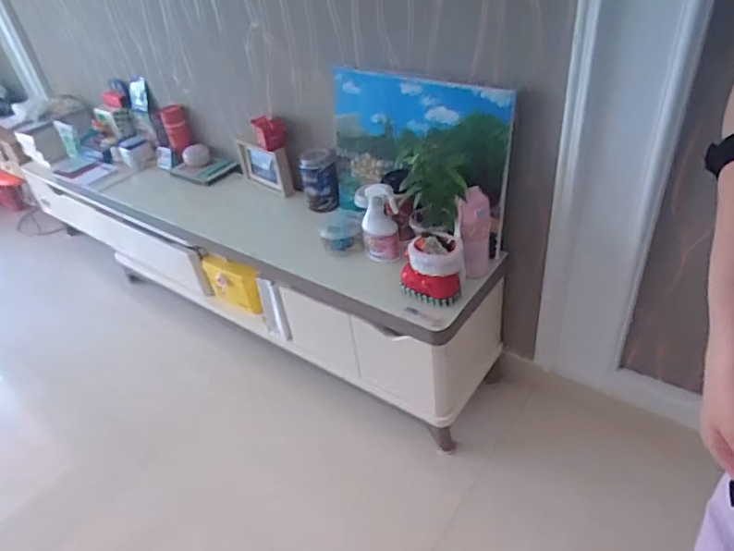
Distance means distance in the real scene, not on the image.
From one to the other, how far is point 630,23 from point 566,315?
627 mm

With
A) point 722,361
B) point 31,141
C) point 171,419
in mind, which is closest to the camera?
point 722,361

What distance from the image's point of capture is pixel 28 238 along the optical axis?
2.51 metres

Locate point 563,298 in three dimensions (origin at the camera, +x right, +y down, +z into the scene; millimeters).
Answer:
(458, 53, 1235)

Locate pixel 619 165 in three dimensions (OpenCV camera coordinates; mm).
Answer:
(524, -229, 1098)

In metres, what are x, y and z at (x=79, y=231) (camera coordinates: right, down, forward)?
(-1.167, -0.178, 2.147)

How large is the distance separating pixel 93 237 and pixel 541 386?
1.72 metres

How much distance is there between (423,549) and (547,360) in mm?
539

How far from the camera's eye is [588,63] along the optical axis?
0.93 m

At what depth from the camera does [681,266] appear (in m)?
1.08

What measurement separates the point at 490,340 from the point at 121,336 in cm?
142.2

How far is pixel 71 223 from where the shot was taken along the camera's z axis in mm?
2122

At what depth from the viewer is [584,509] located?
1237 mm

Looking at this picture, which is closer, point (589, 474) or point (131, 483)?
point (589, 474)

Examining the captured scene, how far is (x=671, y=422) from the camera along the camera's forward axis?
4.103ft

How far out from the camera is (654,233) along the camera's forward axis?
103.1cm

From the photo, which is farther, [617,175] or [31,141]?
[31,141]

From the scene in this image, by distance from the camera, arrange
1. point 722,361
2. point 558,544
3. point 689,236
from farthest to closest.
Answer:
point 558,544
point 689,236
point 722,361

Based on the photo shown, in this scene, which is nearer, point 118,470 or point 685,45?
point 685,45

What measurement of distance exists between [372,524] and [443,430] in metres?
0.30

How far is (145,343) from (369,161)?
1.11 m

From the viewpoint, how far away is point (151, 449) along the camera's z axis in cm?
174.7

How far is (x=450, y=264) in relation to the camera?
3.405ft
